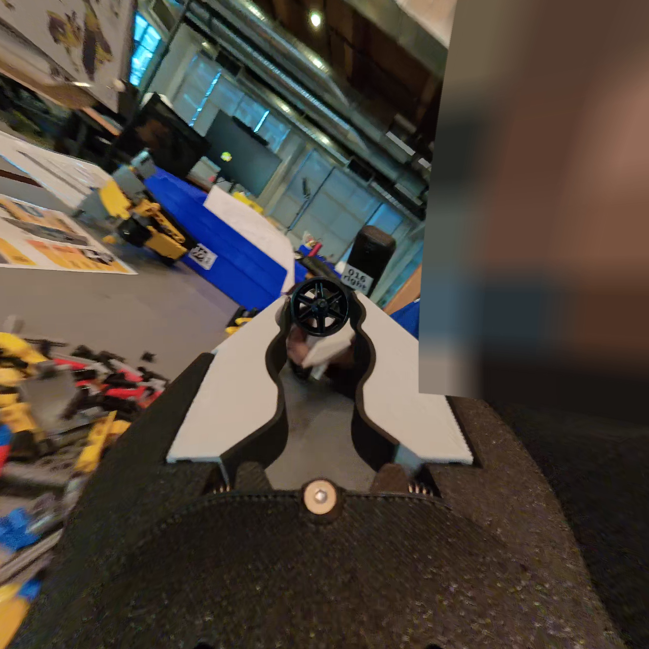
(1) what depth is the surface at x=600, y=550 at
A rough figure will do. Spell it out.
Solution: Sixteen centimetres.
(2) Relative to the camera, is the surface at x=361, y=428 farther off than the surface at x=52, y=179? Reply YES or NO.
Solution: NO.
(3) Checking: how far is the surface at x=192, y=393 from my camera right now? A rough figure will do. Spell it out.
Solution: Eight centimetres.
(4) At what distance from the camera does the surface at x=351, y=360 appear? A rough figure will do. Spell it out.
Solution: Forty centimetres.
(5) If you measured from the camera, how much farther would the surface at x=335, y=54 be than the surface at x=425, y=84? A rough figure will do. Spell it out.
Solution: Seventy centimetres.
